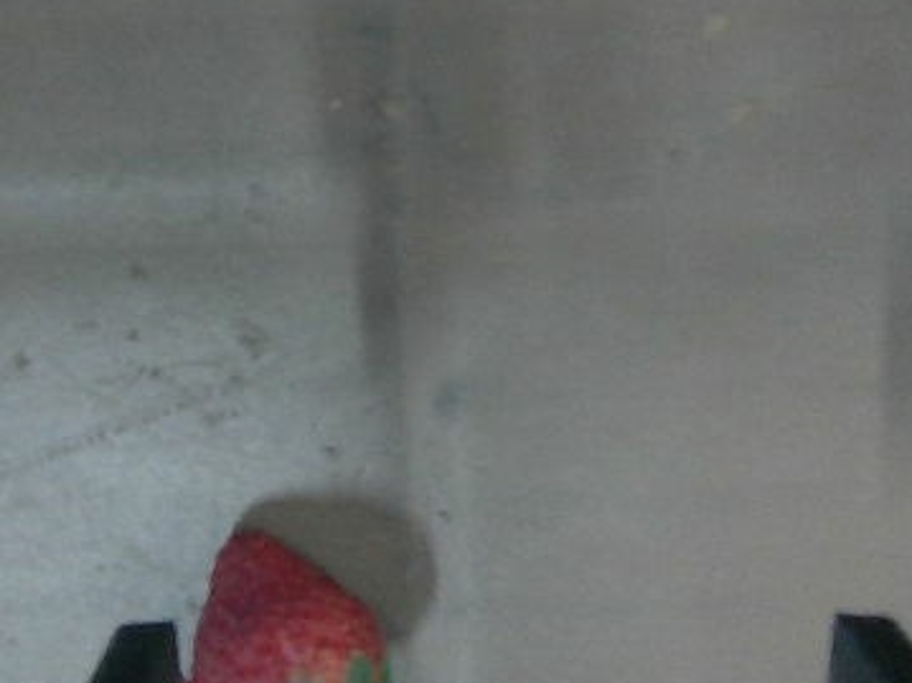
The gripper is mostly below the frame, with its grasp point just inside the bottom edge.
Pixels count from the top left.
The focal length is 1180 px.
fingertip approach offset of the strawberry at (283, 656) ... 2.4 cm
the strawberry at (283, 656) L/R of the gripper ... left
